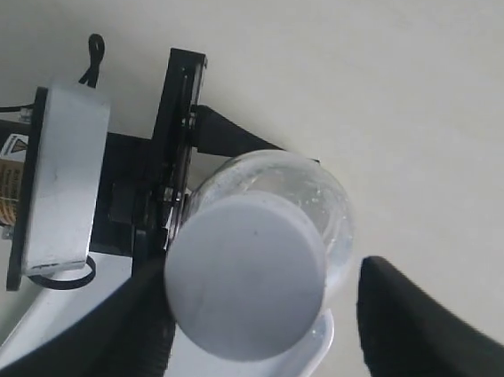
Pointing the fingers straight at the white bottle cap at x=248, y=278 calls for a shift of 0.2 inches to the left and 0.5 inches up.
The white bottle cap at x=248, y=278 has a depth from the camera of 4.0 inches.
